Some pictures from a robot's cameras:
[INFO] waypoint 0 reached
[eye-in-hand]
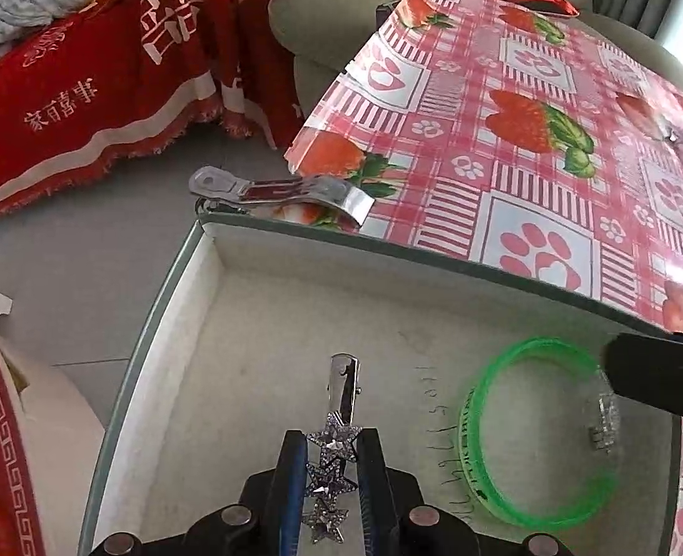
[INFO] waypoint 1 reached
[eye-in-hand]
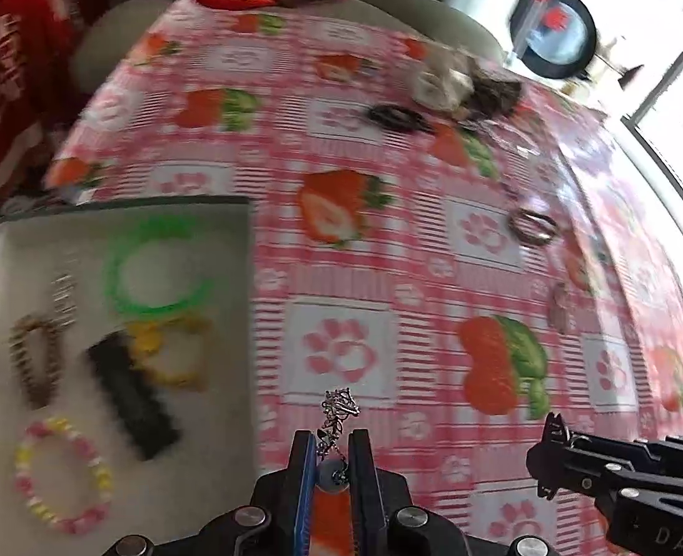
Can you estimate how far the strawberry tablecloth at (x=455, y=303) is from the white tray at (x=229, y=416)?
Looks like 0.179 m.
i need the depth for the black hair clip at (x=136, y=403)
0.188 m from the camera.
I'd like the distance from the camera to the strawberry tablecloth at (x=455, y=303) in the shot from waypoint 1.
About 0.281 m.
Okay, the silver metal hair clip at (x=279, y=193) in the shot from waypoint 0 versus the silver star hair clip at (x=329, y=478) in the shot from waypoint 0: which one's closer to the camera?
That's the silver star hair clip.
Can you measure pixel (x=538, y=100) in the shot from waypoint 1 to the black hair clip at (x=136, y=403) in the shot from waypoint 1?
Close to 0.670 m.
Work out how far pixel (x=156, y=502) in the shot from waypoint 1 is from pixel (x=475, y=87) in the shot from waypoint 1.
Best guess: 0.524 m.
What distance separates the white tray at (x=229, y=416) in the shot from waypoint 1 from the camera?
Approximately 0.202 m.
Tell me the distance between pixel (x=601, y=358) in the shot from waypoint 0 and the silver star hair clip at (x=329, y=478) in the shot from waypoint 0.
It's about 0.124 m.
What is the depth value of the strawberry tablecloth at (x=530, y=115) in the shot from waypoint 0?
Maybe 0.240 m.
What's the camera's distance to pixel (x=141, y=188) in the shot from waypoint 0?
Estimated at 0.900 m.
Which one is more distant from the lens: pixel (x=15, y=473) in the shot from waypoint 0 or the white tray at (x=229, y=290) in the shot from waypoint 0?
I think pixel (x=15, y=473) in the shot from waypoint 0.
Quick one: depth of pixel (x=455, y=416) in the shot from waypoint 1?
0.236 m, roughly.
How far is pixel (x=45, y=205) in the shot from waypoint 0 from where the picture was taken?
Looks like 0.897 m.
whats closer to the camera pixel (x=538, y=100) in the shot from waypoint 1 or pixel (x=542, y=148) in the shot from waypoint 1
Pixel (x=542, y=148) in the shot from waypoint 1 is closest.
